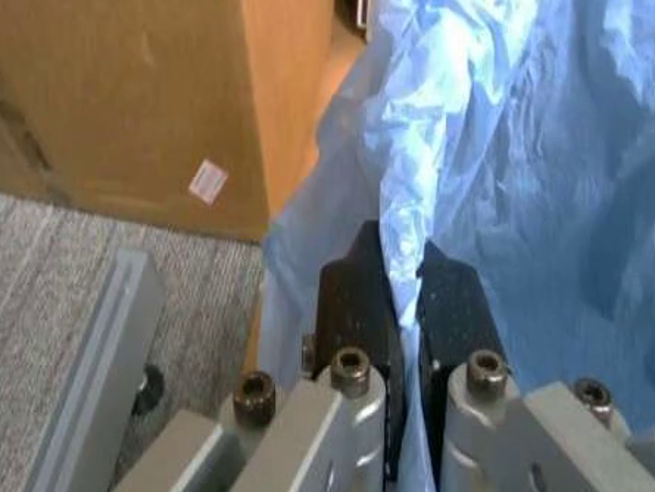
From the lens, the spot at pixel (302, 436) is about 7 centimetres away.
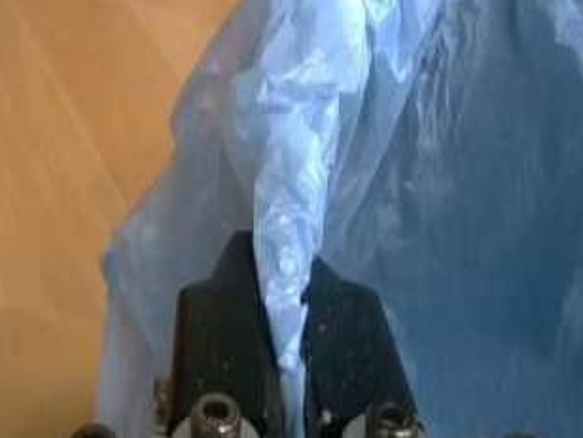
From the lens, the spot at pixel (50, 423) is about 47 centimetres away.
